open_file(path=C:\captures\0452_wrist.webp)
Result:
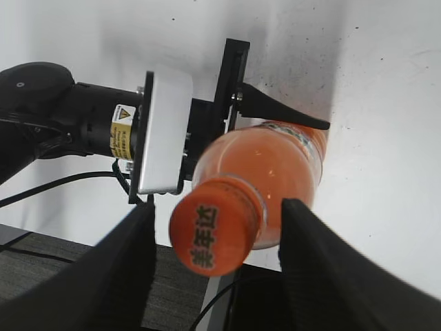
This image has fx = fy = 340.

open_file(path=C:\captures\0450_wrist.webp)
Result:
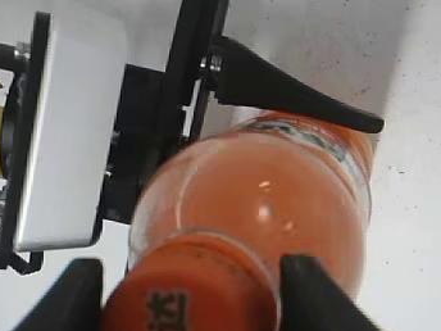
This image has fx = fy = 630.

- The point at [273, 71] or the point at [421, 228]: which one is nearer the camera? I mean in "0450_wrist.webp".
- The point at [273, 71]
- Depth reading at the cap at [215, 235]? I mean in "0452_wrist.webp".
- 10.9 cm
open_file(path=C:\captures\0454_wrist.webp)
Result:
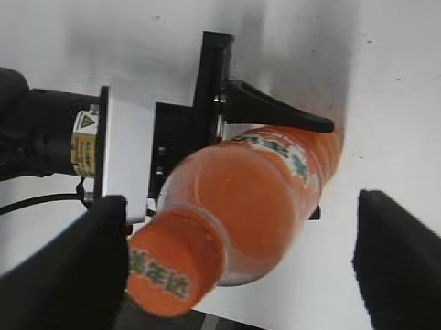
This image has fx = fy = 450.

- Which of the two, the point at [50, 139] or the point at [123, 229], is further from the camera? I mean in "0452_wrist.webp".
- The point at [50, 139]
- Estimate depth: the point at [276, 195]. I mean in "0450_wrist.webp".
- 13.8 cm
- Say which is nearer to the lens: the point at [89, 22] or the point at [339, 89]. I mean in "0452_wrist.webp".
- The point at [339, 89]
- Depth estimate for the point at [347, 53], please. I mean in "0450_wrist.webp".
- 32.5 cm
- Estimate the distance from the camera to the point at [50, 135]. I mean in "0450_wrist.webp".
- 17.1 cm
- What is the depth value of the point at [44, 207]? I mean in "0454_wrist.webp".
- 49.1 cm
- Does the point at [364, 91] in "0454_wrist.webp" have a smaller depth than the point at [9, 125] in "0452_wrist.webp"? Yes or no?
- No
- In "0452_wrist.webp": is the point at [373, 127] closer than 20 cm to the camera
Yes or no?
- No
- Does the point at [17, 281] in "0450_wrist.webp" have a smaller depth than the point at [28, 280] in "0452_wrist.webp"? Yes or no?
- Yes
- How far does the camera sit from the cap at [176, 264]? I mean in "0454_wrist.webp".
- 13.7 cm
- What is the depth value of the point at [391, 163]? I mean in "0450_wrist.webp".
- 32.9 cm
